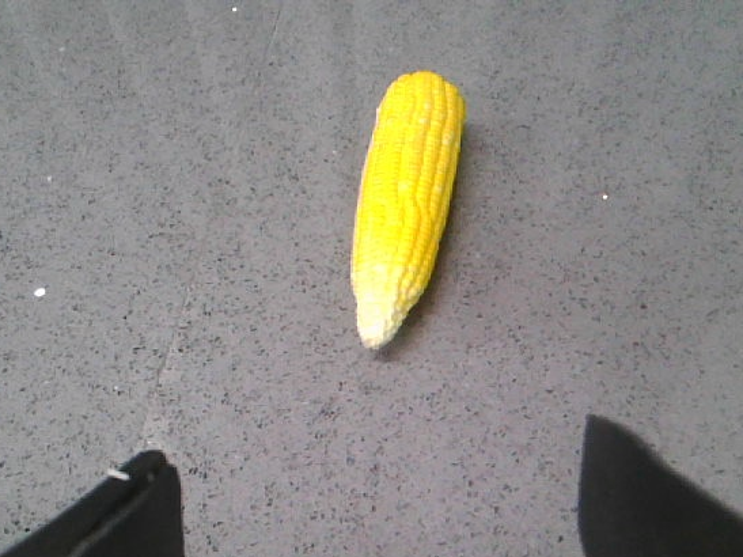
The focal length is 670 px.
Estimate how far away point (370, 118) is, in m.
0.45
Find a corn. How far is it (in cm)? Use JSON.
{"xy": [408, 177], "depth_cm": 34.3}
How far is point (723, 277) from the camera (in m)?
0.35
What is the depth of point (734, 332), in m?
0.33
